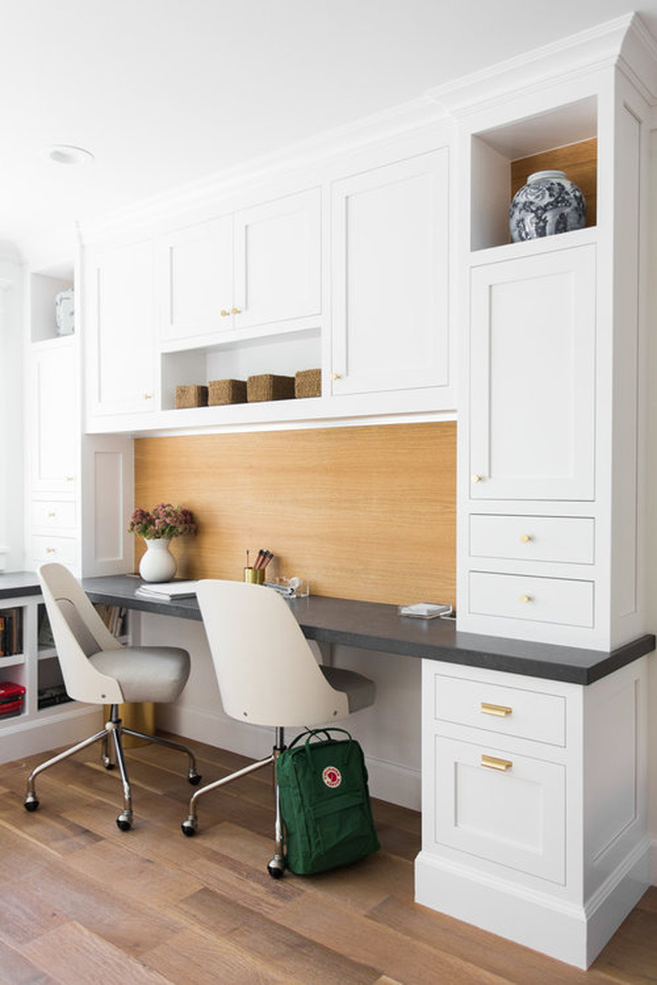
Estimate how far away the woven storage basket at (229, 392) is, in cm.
327.2
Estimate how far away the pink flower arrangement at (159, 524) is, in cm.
367.4
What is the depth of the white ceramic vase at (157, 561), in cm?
363.7
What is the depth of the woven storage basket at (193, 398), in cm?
340.6
